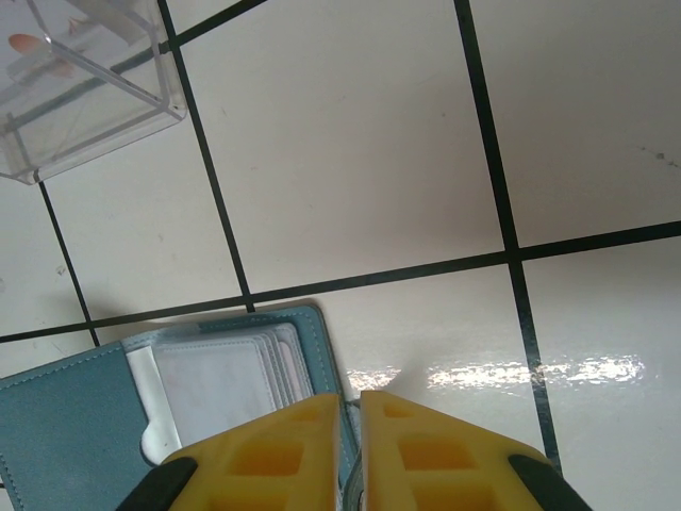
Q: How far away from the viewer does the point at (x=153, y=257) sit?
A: approximately 18.2 centimetres
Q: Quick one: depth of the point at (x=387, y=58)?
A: approximately 12.7 centimetres
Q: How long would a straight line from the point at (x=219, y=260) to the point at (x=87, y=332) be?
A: approximately 9.8 centimetres
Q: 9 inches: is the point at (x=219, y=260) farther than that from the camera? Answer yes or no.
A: no
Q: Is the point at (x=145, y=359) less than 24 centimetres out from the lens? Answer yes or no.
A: yes
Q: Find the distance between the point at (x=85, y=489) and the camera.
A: approximately 17.9 centimetres
